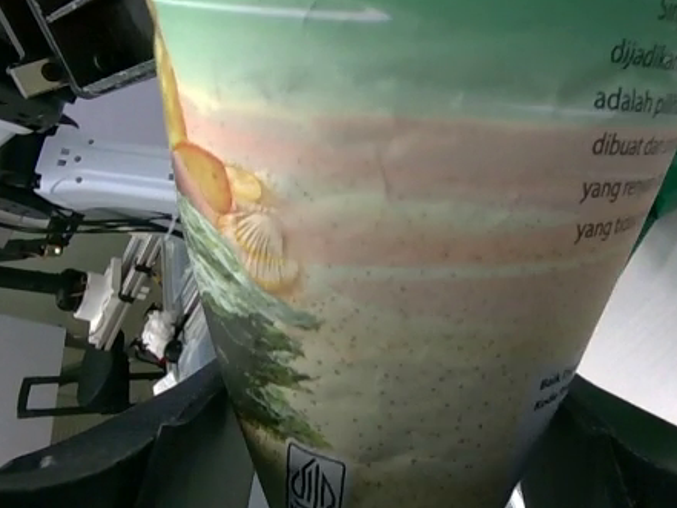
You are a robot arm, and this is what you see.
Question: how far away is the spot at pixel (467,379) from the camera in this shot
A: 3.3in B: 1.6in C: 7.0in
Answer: A

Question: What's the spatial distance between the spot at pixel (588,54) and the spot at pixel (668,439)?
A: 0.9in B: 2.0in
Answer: B

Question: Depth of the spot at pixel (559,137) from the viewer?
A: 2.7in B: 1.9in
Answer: A

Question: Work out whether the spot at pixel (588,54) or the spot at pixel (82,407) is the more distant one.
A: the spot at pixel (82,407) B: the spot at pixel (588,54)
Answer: A

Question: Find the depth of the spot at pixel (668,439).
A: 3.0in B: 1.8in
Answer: A

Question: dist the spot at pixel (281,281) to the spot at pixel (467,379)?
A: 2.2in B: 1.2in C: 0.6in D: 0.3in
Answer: B

